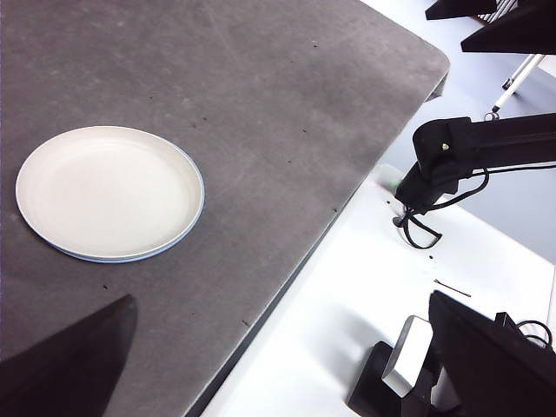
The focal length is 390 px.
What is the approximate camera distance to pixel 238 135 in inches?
24.30

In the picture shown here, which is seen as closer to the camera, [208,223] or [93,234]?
[93,234]

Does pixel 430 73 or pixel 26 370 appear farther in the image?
pixel 430 73

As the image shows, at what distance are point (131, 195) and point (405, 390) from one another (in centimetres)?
38.0

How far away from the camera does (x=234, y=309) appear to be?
0.456 metres

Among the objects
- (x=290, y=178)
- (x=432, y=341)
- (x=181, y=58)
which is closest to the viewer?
(x=432, y=341)

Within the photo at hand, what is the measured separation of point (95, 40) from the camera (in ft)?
2.148

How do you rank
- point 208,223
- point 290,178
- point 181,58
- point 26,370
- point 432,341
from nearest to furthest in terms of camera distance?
1. point 26,370
2. point 432,341
3. point 208,223
4. point 290,178
5. point 181,58

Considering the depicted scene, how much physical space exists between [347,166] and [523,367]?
1.896 feet

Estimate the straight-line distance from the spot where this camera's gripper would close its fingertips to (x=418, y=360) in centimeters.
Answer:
27.8

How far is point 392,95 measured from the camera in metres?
0.799

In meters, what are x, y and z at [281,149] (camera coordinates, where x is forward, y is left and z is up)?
(0.625, 0.004, 0.094)

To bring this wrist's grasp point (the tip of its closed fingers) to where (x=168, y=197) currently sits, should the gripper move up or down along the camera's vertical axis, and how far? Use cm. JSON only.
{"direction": "up", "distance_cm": 4.4}

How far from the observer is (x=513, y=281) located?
1.926 ft

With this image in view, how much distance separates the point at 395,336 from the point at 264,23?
0.661 metres

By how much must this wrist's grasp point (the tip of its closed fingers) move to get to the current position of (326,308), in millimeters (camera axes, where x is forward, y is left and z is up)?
(362, -50, -93)

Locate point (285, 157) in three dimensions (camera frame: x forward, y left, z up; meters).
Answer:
(0.616, -0.001, 0.080)

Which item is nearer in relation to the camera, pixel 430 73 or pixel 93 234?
pixel 93 234

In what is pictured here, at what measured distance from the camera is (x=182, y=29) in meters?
0.737

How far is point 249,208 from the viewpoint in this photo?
0.543 meters

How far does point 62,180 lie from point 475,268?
1.886 ft

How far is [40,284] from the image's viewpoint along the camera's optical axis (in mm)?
415

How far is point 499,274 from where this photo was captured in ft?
1.924

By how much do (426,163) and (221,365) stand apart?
367mm

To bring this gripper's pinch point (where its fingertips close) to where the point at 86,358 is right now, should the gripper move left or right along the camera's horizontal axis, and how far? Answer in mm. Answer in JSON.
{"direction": "left", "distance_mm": 49}

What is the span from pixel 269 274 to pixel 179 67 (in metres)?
0.401

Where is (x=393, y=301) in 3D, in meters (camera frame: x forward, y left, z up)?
(0.515, -0.141, -0.121)
